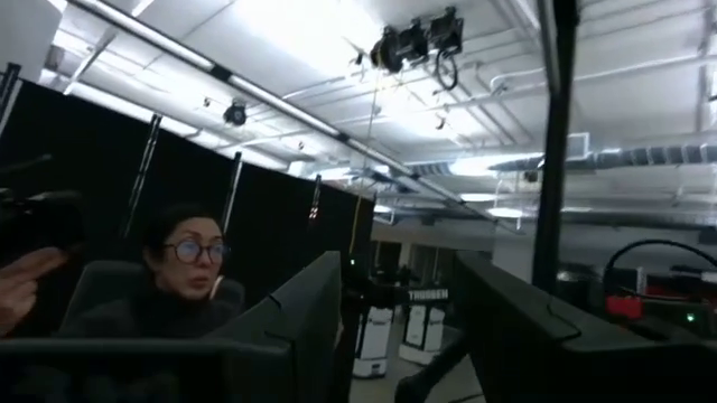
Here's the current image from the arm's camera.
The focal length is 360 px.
Operator: Where along the depth axis is the spot at pixel x=454, y=97, counting from the camera?
A. 11 ft
B. 20 ft
C. 34 ft
Robot: A
Operator: Where along the depth axis is the spot at pixel x=24, y=133, counting from the camera?
A. 20 ft
B. 6 ft
C. 9 ft
D. 13 ft
Robot: B
Operator: Where along the depth axis is the spot at pixel x=694, y=133, counting from the camera?
A. 6 ft
B. 11 ft
Robot: B
Operator: Where along the depth axis is the spot at pixel x=382, y=371, counting from the camera?
A. 13 ft
B. 24 ft
Robot: A
Operator: Where along the depth axis is the spot at pixel x=143, y=163, counting from the camera?
A. 6 ft
B. 4 ft
Robot: A
Operator: Where along the depth axis is the spot at pixel x=87, y=39, counting from the camera?
A. 6 ft
B. 3 ft
C. 10 ft
Robot: C
